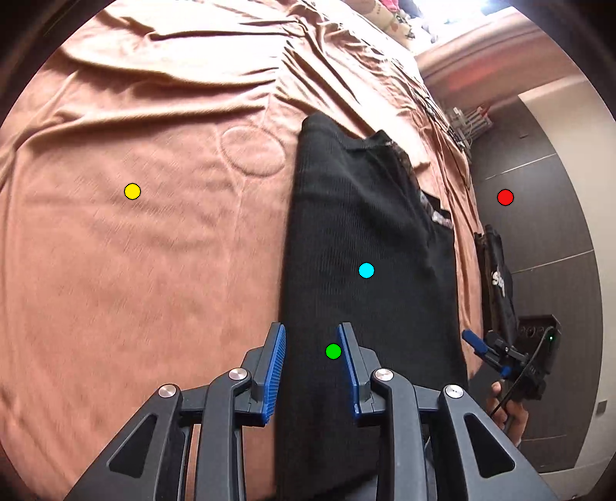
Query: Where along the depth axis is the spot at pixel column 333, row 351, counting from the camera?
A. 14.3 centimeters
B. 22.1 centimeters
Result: A.
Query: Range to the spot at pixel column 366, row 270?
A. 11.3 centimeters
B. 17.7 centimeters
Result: B.
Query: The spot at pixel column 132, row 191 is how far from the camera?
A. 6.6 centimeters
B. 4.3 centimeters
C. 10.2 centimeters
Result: C.
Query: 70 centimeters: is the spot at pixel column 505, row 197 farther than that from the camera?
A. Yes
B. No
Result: A.
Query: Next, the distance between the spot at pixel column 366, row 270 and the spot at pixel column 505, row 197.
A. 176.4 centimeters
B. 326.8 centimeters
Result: A.
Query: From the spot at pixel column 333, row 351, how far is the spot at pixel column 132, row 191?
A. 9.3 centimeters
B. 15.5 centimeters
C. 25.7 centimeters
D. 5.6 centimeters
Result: B.
